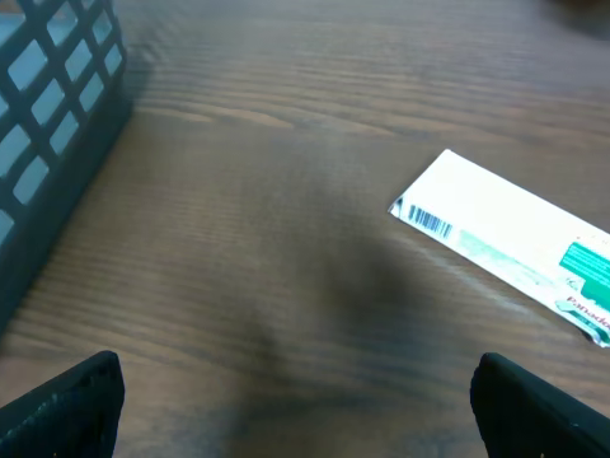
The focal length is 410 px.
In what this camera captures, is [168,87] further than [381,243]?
Yes

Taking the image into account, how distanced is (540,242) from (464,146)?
3.68 inches

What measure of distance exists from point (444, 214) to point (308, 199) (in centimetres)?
8.3

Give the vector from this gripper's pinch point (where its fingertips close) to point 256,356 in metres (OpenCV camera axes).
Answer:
(-0.021, 0.031, 0.114)

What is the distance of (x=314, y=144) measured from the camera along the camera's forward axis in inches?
11.33

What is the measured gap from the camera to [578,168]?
272 millimetres

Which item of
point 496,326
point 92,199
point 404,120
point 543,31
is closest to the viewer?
point 496,326

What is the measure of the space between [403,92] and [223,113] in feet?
0.451

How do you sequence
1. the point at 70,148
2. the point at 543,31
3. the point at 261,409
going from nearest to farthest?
the point at 261,409 < the point at 70,148 < the point at 543,31

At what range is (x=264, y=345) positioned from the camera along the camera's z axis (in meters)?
0.213

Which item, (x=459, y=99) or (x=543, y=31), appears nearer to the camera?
(x=459, y=99)

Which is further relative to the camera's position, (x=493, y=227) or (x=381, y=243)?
(x=381, y=243)

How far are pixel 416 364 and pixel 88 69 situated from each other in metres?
0.248

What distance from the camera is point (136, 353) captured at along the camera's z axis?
0.212m

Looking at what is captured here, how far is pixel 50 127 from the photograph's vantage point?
0.712 ft

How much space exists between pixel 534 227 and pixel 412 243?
0.064 m

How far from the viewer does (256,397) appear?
199 millimetres

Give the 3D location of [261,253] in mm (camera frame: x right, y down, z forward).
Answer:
(-26, 15, 242)

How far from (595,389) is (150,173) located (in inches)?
11.04

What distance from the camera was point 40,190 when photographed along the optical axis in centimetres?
21.8

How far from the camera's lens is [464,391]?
0.199 m

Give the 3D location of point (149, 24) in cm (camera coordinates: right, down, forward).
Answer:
(-14.3, -18.8, 37.3)

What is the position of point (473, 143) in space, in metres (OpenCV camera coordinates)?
(0.116, -0.059, 0.286)

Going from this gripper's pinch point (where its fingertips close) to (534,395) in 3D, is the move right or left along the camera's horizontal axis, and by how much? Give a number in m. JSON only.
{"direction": "right", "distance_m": 0.044}

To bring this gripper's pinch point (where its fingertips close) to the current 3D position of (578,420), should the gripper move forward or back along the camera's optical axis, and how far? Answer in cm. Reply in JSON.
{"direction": "back", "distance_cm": 3.1}

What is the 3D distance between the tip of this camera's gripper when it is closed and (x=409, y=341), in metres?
0.133

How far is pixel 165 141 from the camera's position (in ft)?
0.958
